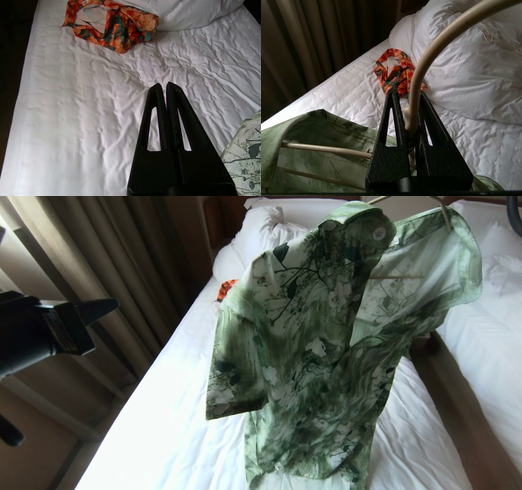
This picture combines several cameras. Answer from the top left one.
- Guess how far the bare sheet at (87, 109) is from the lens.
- About 72.8 centimetres.
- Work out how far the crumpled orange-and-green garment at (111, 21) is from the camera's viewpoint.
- I'd say 86.6 centimetres.
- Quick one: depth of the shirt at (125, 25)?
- Maybe 85.8 centimetres.
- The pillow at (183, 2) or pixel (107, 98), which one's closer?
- Pixel (107, 98) is nearer.
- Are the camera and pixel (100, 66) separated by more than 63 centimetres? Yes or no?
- Yes
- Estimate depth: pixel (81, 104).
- Depth: 73.9 centimetres.
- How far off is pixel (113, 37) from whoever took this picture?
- Pixel (113, 37) sits about 88.6 centimetres away.
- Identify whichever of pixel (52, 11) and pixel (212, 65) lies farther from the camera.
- I think pixel (52, 11).
